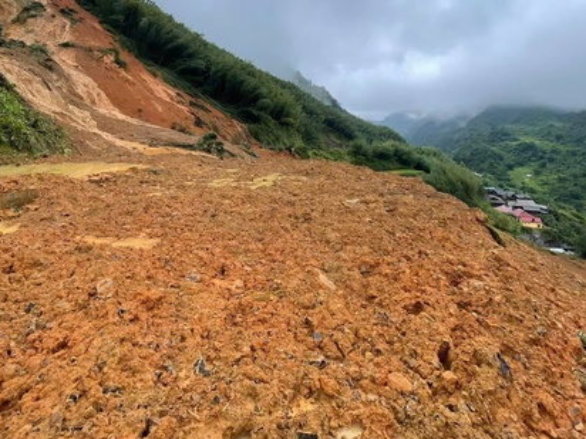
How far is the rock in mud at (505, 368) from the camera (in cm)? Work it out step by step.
Edges: (500, 353), (506, 379)
Physical size ≈ 17.7 cm
Apparent size = √((506 - 500)² + (379 - 353)²) = 27 px
Focal length ≈ 420 px
Depth = focal length × physical size / apparent size = 420 × 17.7 / 27 = 275.3 cm
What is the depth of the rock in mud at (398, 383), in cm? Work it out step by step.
Edges: (387, 375), (413, 390)
Physical size ≈ 18.5 cm
Apparent size = √((413 - 387)² + (390 - 375)²) = 30 px
Depth = focal length × physical size / apparent size = 420 × 18.5 / 30 = 259.0 cm
